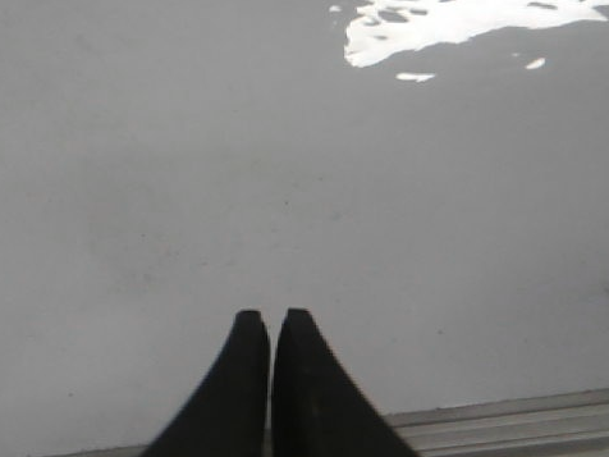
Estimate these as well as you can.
In the real scene, pixel (463, 327) and the ledge strip seen at (540, 420) are separated by 0.025 metres, point to point.
Measured from the camera, the ledge strip seen at (540, 420) is 0.146 metres away.
Taking depth into account, pixel (486, 224) and pixel (111, 90) are 0.103 metres apart.
A string stretched from pixel (411, 174) to pixel (410, 108) would measure 0.017 metres.
The distance between the lens and pixel (463, 327) is 0.150 metres.
The distance between the lens and pixel (486, 224) is 0.152 metres.
From pixel (264, 255) to pixel (457, 240) it is 0.047 metres.
